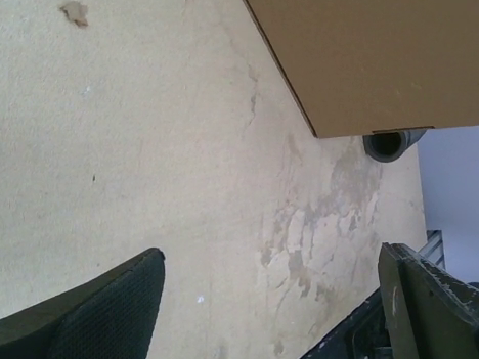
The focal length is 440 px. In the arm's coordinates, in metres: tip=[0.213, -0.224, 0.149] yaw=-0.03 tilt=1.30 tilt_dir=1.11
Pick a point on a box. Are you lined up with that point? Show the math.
Box: pixel (377, 3)
Where the gripper would land, going straight down: (54, 258)
Gap right in the image: about 0.145 m
Gap up in the image: about 0.185 m
Image right, in the arm's axes = (cos(yaw), sin(yaw)) = (cos(-0.03), sin(-0.03)) = (1.000, -0.030)
Image up, in the arm's axes = (-sin(yaw), cos(yaw)) = (0.030, 1.000)
Move = gap right * image right + gap up * image up = 0.145 * (1.000, -0.030) + 0.185 * (0.030, 1.000) = (0.151, 0.181) m
Goal = tip + move = (0.213, -0.224) + (0.151, 0.181) = (0.364, -0.043) m
Distance to move = sqrt(0.151^2 + 0.181^2) = 0.236 m
Lined up (within 0.02 m)? 0.236 >= 0.02, so no
